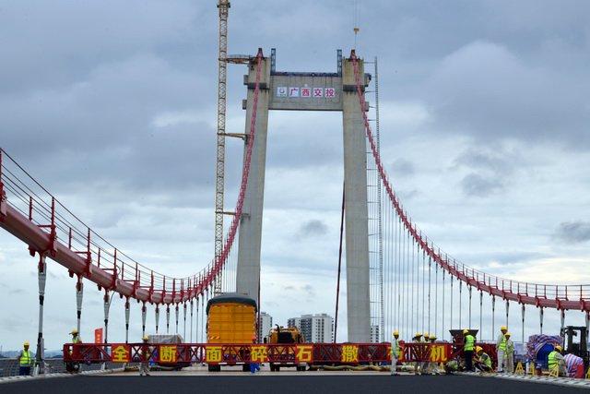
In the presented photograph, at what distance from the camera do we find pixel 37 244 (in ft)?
175

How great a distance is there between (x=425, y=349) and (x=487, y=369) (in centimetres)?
532

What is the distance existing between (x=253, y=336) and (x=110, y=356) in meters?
13.4

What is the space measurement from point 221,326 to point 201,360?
8.44m

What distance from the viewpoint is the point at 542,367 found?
58.6 metres

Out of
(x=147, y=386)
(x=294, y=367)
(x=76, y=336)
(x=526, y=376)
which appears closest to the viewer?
(x=147, y=386)

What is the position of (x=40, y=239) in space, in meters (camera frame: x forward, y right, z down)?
(53.09, -12.15, 2.02)

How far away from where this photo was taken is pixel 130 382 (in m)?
42.5

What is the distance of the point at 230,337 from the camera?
69750 millimetres

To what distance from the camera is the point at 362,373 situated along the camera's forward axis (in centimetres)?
5928

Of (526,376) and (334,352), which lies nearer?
(526,376)

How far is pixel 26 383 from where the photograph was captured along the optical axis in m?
40.8

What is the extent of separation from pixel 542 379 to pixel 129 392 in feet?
63.1

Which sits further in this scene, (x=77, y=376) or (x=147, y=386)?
(x=77, y=376)

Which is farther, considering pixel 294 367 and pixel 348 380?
pixel 294 367

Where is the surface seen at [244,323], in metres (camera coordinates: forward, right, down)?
(70.06, -3.16, 7.94)

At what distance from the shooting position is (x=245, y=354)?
61438 millimetres

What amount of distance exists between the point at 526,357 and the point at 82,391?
42.2m

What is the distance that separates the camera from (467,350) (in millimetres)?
55750

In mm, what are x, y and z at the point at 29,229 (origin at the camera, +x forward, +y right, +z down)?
(51125, -12204, 1481)

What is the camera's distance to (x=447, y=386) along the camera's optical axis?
38.7 m

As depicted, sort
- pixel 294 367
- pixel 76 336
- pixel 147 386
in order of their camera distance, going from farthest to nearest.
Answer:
pixel 294 367 > pixel 76 336 > pixel 147 386

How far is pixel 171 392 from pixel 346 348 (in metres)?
30.1
